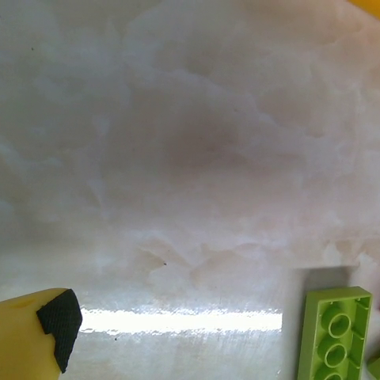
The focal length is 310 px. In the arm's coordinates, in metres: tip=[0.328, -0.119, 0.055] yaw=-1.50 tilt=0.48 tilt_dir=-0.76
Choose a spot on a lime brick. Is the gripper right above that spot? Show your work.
Lime brick: pixel (334, 333)
Going straight down, the gripper lands at: (194, 260)
Gap right in the picture ≈ 0.066 m
Gap up in the picture ≈ -0.042 m
Picture right, in the arm's axes = (cos(yaw), sin(yaw)) = (cos(-1.50), sin(-1.50)) = (0.071, -0.997)
Picture up, in the arm's axes = (-sin(yaw), cos(yaw)) = (0.997, 0.071)
Move = gap right * picture right + gap up * picture up = 0.066 * (0.071, -0.997) + (-0.042) * (0.997, 0.071) = (-0.037, -0.069) m
Target = tip + move = (0.328, -0.119) + (-0.037, -0.069) = (0.291, -0.188) m
Length of the move = sqrt((-0.037)^2 + (-0.069)^2) = 0.078 m
Lined up (within 0.02 m)? 0.078 >= 0.02, so no
